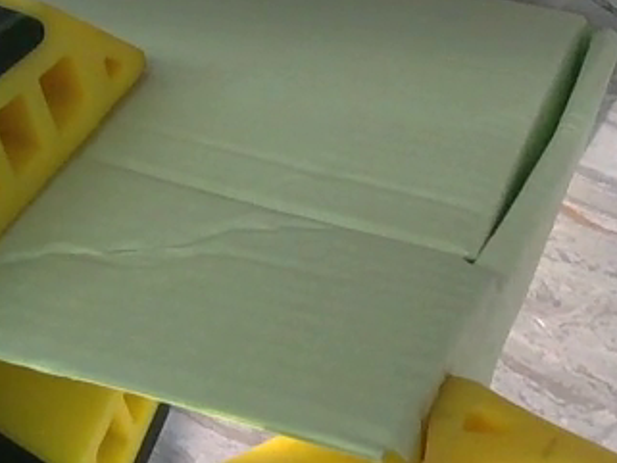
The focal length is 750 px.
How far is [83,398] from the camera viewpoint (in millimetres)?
149

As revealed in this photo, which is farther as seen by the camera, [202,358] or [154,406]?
[154,406]

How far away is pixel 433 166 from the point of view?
0.123 metres

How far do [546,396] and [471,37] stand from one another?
12.2 centimetres

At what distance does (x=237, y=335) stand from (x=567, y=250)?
13.7cm

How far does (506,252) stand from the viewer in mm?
109

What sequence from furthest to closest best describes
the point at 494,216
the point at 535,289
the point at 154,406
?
the point at 535,289 → the point at 154,406 → the point at 494,216

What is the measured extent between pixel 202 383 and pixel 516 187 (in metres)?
0.064

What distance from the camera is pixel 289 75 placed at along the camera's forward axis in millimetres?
150

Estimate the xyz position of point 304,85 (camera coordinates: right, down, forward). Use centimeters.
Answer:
(-0.1, -2.9, 14.6)

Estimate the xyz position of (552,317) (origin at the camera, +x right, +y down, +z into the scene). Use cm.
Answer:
(7.2, 2.6, 21.9)

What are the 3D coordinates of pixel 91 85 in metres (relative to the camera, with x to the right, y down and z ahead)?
(-0.036, -0.025, 0.130)

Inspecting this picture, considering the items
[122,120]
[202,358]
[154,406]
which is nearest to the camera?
[202,358]

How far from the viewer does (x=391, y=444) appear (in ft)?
0.255

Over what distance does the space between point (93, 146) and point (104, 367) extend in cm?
4.8

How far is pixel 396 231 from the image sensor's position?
110 millimetres

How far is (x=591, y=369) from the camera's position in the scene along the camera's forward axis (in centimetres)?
22.0

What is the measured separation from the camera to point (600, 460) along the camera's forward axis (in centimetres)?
7.2

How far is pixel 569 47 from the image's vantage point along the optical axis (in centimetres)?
16.3

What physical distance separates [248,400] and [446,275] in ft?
0.106

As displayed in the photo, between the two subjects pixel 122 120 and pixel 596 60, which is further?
pixel 596 60

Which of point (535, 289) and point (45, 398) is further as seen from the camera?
point (535, 289)

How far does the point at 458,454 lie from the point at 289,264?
0.128 ft
